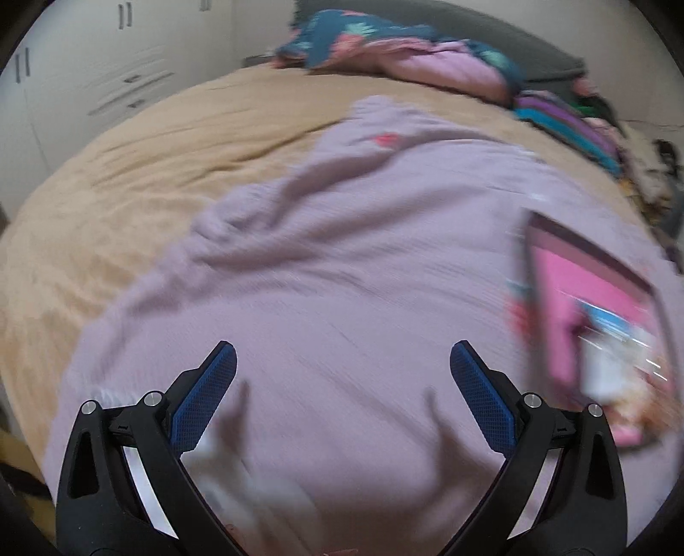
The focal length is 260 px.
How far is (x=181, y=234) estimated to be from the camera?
208mm

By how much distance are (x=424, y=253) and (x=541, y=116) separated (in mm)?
1065

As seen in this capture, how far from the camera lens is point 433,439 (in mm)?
120

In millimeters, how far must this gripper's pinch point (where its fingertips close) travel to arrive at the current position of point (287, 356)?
42

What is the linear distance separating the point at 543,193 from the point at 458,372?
1.255ft

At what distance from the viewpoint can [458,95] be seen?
81.4 centimetres

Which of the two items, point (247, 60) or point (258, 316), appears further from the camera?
point (247, 60)

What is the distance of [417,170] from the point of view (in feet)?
0.928

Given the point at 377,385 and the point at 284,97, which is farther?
the point at 284,97

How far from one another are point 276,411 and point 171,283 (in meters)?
0.122

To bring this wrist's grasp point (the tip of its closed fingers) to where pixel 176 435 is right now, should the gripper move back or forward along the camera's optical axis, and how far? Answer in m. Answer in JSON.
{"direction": "back", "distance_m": 0.077}

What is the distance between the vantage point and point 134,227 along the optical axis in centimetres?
22.1

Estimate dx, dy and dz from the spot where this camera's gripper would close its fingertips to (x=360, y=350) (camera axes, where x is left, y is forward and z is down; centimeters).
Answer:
(-1.2, 2.8, 1.4)

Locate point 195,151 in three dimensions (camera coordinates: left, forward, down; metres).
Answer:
(0.235, 0.343, -0.195)

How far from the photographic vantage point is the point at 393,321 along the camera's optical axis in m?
0.173

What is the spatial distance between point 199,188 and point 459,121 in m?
0.599

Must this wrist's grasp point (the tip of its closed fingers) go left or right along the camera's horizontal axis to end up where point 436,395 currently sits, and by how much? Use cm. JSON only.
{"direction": "right", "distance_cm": 5.7}

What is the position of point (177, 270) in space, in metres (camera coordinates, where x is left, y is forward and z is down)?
(0.126, 0.175, -0.002)

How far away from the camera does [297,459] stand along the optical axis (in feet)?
0.370

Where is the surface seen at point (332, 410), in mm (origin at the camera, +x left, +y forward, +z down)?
(5, 129, 75)

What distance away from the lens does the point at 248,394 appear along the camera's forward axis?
13.3 centimetres

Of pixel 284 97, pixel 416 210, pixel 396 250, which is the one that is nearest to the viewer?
pixel 396 250

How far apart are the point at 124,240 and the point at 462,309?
0.325 metres

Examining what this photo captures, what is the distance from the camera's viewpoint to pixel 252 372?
0.142m

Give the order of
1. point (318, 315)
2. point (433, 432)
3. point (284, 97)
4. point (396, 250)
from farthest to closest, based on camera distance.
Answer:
point (284, 97) → point (396, 250) → point (318, 315) → point (433, 432)

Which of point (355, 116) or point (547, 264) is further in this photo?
point (355, 116)
